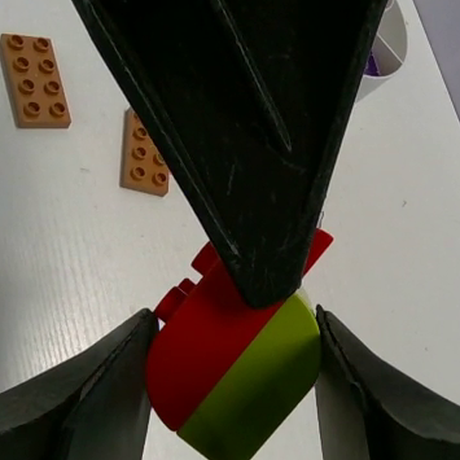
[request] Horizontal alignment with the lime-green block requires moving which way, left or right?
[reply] right
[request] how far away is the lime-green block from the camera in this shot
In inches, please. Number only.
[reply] 5
